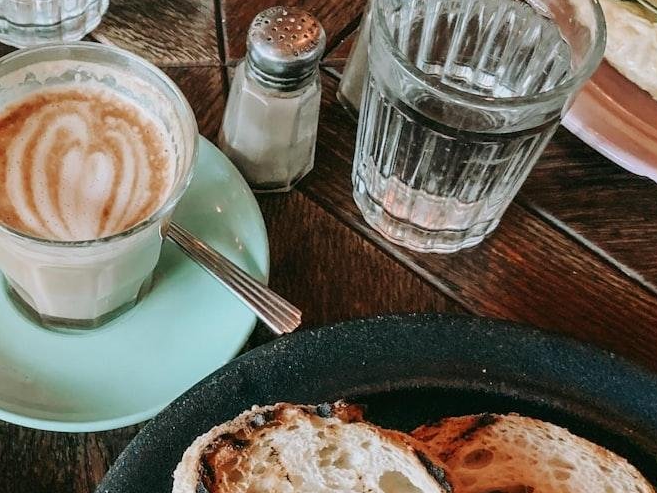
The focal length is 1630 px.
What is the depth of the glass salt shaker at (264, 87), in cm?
59.6
